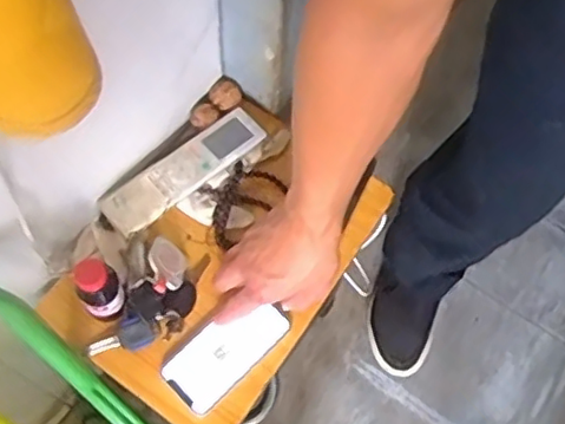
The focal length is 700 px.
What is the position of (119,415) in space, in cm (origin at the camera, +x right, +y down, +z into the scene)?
(-17.3, 21.4, 73.7)

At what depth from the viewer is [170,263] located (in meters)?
0.728

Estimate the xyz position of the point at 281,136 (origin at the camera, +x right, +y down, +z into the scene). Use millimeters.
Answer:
(-2, -87, 809)

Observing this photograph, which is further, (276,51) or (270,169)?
(270,169)

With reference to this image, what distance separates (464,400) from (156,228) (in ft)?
2.070

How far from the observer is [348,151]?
1.587 ft

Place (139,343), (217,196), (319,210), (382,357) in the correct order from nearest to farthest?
(319,210) < (139,343) < (217,196) < (382,357)

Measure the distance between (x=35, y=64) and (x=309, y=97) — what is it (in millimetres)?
244

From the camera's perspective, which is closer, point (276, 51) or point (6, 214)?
point (6, 214)

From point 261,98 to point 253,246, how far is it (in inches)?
9.41

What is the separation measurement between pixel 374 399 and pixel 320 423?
0.092 m

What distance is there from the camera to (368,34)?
1.293ft

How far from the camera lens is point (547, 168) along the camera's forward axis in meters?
0.661

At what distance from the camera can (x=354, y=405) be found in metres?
1.131

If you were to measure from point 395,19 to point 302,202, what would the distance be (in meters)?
0.193

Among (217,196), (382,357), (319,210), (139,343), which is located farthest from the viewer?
(382,357)

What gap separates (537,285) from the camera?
120.4cm

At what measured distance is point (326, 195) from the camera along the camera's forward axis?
0.536 meters

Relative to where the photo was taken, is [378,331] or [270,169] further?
[378,331]

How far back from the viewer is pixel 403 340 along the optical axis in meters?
1.125

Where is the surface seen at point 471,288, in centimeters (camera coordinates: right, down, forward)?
(31.0, 12.6, 119.2)

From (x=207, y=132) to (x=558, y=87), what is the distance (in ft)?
1.193

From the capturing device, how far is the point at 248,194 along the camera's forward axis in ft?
2.544
